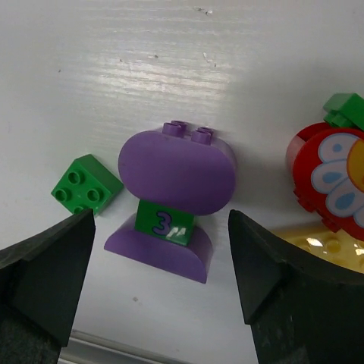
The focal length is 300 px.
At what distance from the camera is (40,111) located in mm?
195

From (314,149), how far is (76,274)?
119 mm

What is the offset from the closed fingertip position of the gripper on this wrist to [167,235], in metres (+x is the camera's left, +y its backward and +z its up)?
(-0.003, -0.016, -0.012)

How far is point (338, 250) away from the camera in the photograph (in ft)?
0.56

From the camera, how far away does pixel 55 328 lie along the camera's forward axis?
0.10 metres

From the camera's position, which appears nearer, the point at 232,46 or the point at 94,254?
the point at 232,46

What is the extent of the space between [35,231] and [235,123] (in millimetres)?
167

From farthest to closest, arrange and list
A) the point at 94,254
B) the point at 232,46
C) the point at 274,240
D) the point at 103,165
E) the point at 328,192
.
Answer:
1. the point at 94,254
2. the point at 103,165
3. the point at 232,46
4. the point at 328,192
5. the point at 274,240

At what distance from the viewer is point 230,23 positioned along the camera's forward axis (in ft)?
0.52

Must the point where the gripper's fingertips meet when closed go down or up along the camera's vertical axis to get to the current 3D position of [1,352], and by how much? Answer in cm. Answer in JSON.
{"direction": "down", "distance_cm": 2.5}

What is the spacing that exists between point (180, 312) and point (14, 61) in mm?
206

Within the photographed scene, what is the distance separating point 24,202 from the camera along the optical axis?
217 mm

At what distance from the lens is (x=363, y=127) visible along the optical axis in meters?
0.13

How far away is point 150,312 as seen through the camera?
220 millimetres

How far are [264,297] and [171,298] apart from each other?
0.13m

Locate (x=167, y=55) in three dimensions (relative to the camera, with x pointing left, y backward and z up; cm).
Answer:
(0.8, -16.9, 7.3)

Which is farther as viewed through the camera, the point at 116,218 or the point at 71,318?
the point at 116,218

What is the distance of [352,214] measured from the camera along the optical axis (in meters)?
0.14

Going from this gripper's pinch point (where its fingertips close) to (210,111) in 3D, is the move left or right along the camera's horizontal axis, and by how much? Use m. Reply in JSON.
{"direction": "right", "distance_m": 0.027}

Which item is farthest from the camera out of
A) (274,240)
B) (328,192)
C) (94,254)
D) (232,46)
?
(94,254)

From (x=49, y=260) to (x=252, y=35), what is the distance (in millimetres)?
146

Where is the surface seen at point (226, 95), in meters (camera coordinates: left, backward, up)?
(-0.025, -0.169, 0.049)

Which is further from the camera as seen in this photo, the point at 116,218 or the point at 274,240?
the point at 116,218

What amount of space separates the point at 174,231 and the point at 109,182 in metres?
0.05

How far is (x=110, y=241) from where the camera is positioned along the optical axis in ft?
0.57

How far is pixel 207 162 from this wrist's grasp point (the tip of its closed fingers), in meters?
0.04

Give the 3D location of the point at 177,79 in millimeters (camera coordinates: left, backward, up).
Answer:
(3, -172, 59)
